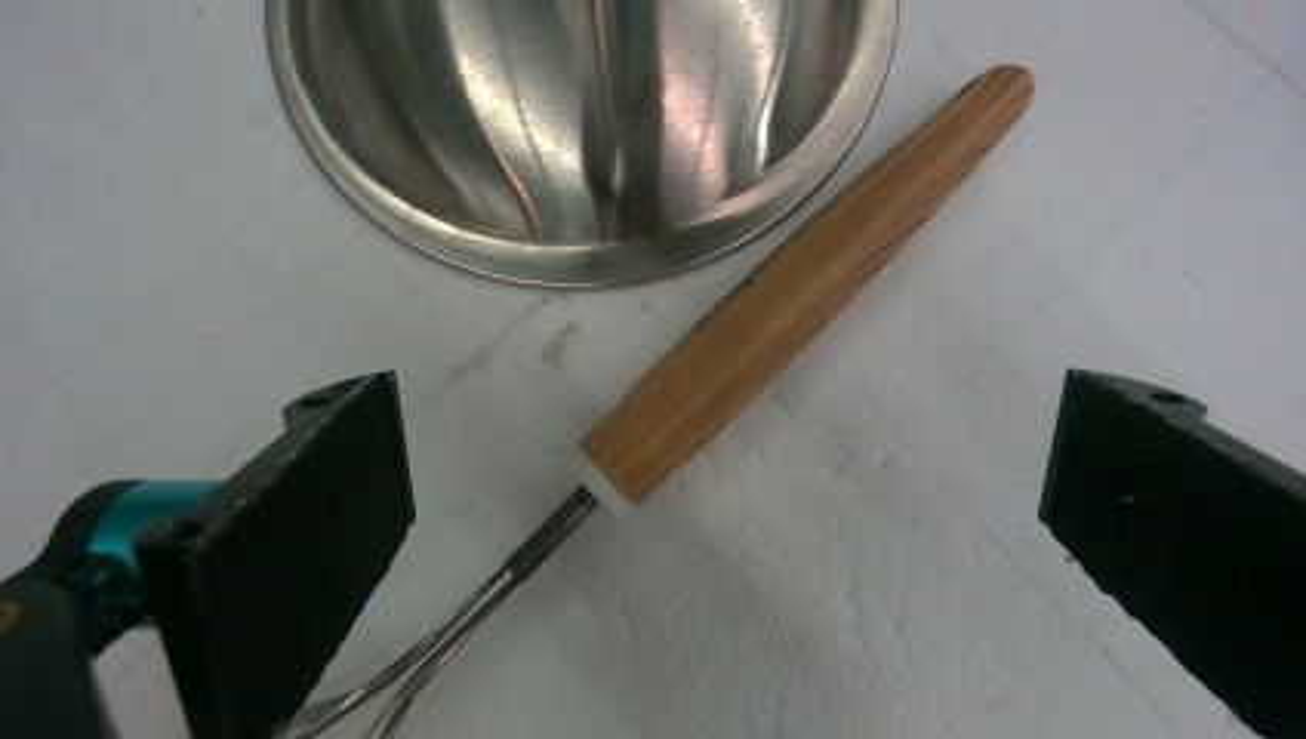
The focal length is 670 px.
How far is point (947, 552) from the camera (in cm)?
14.0
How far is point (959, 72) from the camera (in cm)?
15.4
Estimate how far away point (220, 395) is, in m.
0.146
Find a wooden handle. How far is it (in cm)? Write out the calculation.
Pixel: (808, 284)
Endpoints: (778, 249), (839, 310)
Size in pixels = √((839 - 778)² + (310 - 249)²) = 86 px
Real size ≈ 1.7 cm
Distance = focal length × real size / size in pixels = 670 × 1.7 / 86 = 13.2 cm
